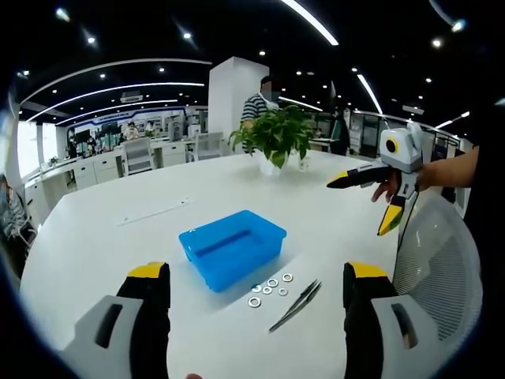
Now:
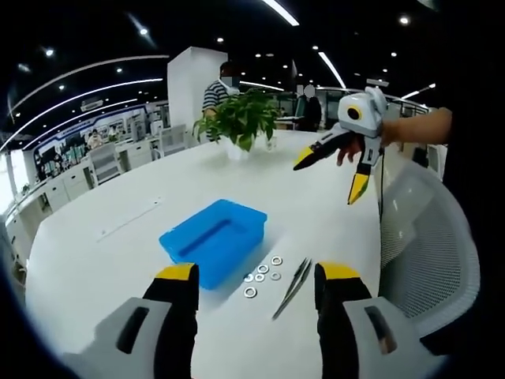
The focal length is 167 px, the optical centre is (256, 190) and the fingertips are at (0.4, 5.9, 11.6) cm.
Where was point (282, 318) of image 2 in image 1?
[280, 332]
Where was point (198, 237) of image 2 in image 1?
[217, 241]
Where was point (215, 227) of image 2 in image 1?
[236, 235]
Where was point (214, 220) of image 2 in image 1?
[235, 228]
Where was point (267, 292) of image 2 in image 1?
[271, 305]
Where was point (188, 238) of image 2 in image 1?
[208, 240]
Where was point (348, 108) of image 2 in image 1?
[386, 140]
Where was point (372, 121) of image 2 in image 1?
[408, 155]
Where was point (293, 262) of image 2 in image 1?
[303, 282]
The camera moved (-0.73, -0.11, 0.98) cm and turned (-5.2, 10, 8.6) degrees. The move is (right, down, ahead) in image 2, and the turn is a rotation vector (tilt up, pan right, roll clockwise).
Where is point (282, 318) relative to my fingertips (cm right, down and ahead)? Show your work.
Same point in image 1: (280, 332)
Lens distortion: too large to triangulate
Depth ≈ 17.0 cm
Right of the camera ≈ 3.4 cm
Down from the camera ≈ 16.9 cm
Offset = (right, down, depth) − fingertips = (3.4, 16.9, 17.0) − (0.4, 5.9, 11.6) = (3.0, 11.0, 5.4) cm
Would closing now pinch that exact spot? no
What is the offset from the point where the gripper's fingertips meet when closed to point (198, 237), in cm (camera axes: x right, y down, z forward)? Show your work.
Same point in image 1: (217, 241)
Lens distortion: small
With the camera's turn undone = (217, 241) rotated by (5.2, -10, -8.6) degrees = (194, 235)
Shift in x = 194 − 198 = -4 px, too small to triangulate
Depth ≈ 31.3 cm
Right of the camera ≈ -11.6 cm
Down from the camera ≈ 9.5 cm
Offset = (right, down, depth) − fingertips = (-11.6, 9.5, 31.3) − (0.4, 5.9, 11.6) = (-12.0, 3.6, 19.7) cm
Would closing now pinch that exact spot? no
